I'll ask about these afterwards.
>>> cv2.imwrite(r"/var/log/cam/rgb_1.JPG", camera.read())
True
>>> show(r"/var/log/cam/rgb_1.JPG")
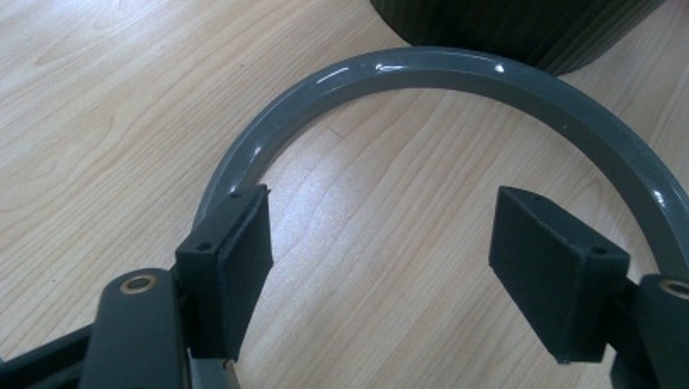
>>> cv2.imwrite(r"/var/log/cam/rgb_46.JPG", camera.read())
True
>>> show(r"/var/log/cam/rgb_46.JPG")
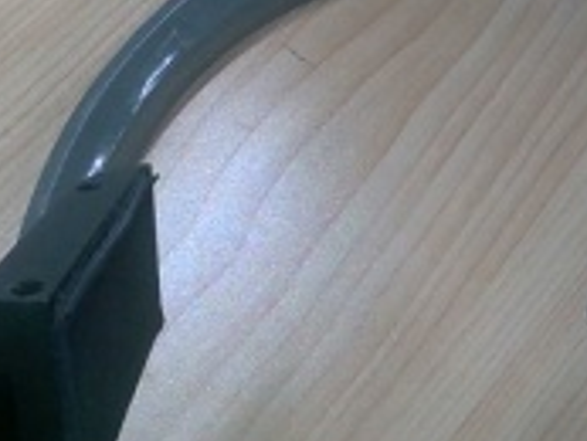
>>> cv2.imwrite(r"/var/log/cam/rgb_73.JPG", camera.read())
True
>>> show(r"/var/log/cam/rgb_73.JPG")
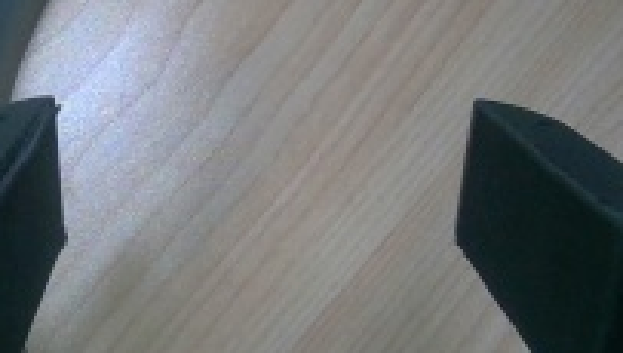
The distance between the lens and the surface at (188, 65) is 17.0 cm.
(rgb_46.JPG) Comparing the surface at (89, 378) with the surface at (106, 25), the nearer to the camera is the surface at (89, 378).
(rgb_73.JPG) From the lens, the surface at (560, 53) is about 19.7 cm away.
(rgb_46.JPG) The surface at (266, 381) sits 18.4 cm from the camera.
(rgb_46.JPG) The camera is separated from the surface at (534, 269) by 19.5 cm.
